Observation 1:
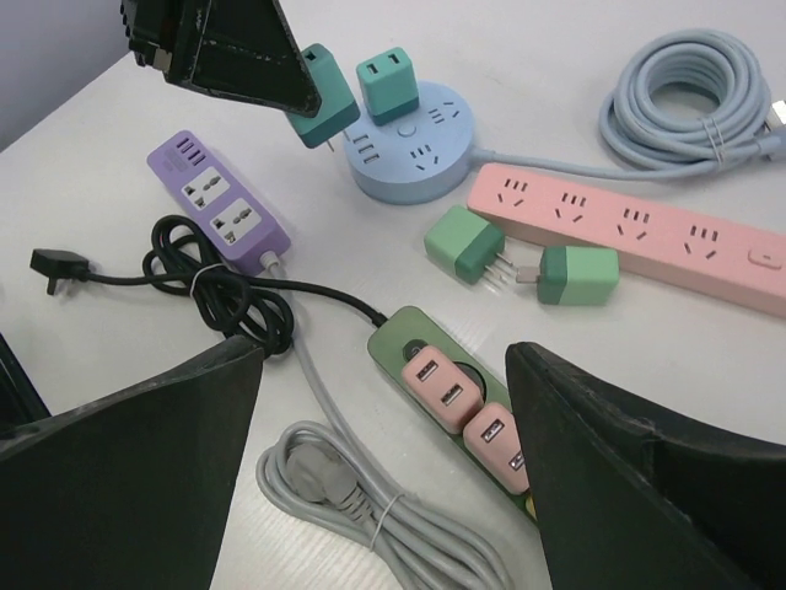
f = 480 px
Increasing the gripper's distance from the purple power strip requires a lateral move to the right.
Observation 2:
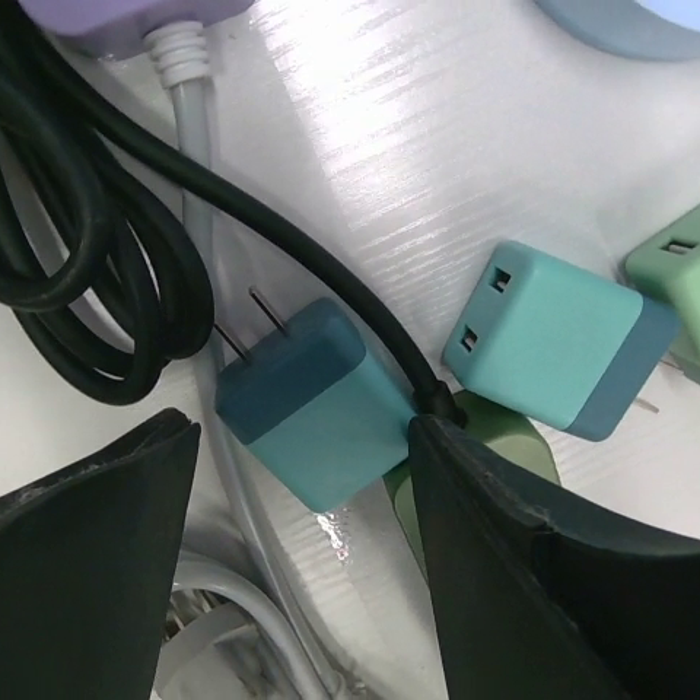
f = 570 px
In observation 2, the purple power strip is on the left.
